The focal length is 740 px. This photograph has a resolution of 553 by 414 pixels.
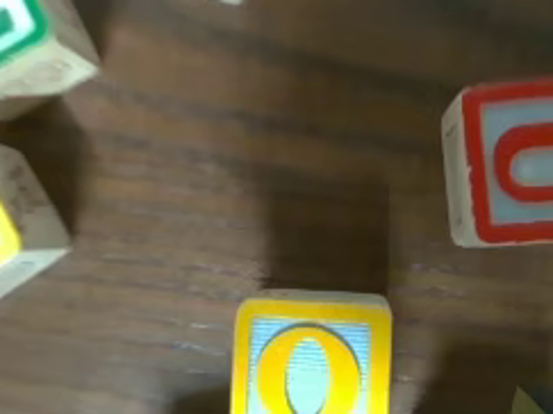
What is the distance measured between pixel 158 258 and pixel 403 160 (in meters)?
0.062

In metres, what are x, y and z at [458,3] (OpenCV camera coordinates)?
(0.041, -0.047, 0.171)

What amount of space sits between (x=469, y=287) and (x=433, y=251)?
11 mm

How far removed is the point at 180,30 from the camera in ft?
0.583

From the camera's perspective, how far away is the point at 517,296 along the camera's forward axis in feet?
0.545

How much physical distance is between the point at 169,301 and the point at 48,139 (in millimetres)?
50

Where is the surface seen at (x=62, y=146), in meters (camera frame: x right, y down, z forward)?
(-0.053, -0.015, 0.179)

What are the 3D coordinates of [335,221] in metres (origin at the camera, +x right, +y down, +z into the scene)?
(0.013, 0.003, 0.171)

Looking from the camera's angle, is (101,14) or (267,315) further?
(101,14)

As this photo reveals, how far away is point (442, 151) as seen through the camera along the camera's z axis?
0.169 m

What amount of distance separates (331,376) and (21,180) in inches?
3.29

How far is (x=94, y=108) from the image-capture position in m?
0.179

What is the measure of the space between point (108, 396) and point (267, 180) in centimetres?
6.4

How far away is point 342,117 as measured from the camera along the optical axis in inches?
6.79

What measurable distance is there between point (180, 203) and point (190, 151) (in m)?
0.013

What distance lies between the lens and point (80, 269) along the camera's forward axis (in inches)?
6.97

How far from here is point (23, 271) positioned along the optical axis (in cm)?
16.6

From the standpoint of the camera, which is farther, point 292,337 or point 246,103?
point 246,103

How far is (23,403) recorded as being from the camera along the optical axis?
0.177 meters

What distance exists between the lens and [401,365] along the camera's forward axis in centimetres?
16.8
